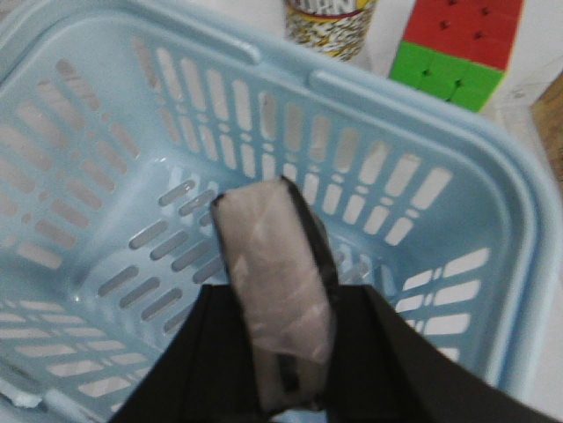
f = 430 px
Estimate how far from the lens the spot at column 369, row 360 is. In centimeters, please. Answer: approx. 8.6 centimetres
Estimate how far from the lens the spot at column 367, row 402 is. In centimeters, please. Answer: approx. 7.6 centimetres
Estimate how far from the lens the spot at column 326, row 156 is. In centimeters, please. Answer: approx. 29.4 centimetres
Estimate how far from the lens the spot at column 97, row 171 is. In centimeters, please. Answer: approx. 35.2 centimetres
Estimate how far from the lens the spot at column 394, row 51 is. In centimeters, please. Answer: approx. 46.3 centimetres
Estimate how far from the lens the spot at column 375, row 178 is. In centimeters, please. Answer: approx. 29.0 centimetres
